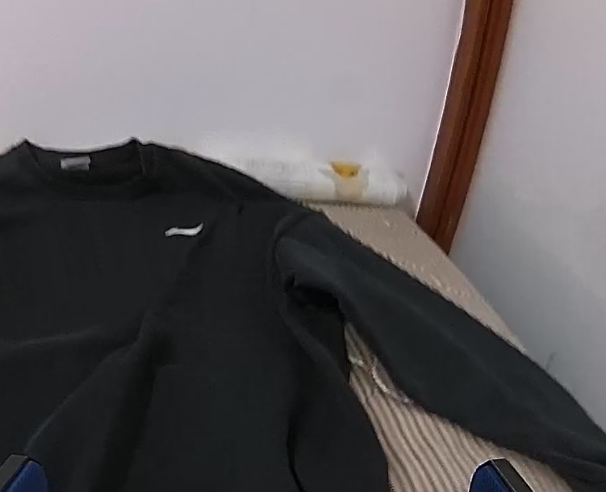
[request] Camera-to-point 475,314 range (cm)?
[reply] 52.9 cm
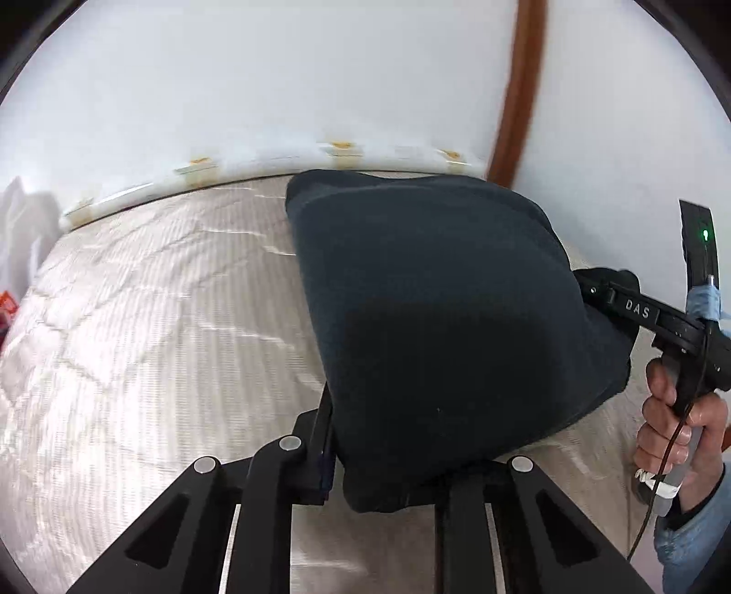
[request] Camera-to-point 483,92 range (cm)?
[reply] 35.5 cm
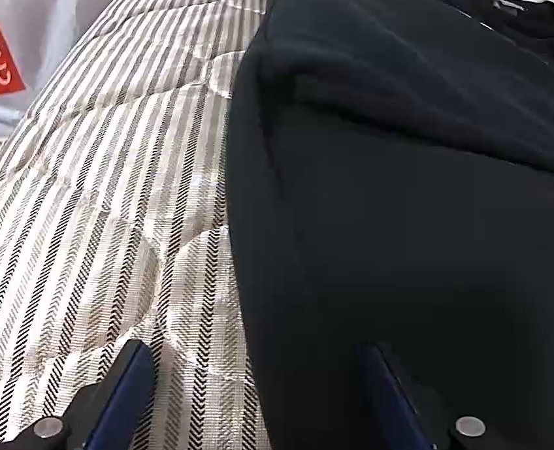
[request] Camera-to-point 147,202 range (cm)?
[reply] 15.4 cm
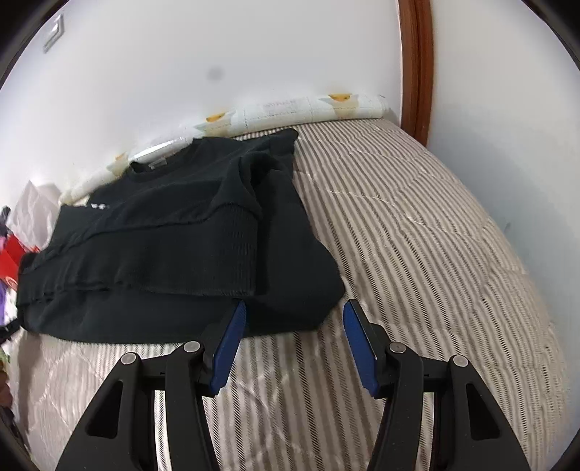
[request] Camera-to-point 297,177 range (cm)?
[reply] 26.8 cm
